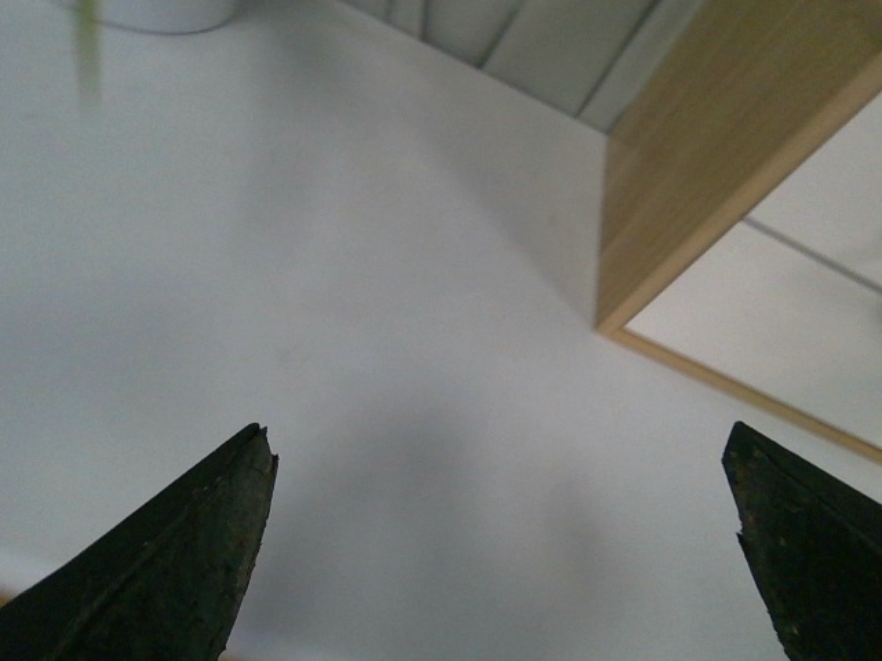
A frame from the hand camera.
For the gripper to line up with the plant pot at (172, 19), what vertical move in the gripper's frame is needed?
7.0 cm up
What distance along the pointing axis separates the jaws from the plant pot?
36.1 cm
Does the plant pot lie left or right of the jaws?
Left
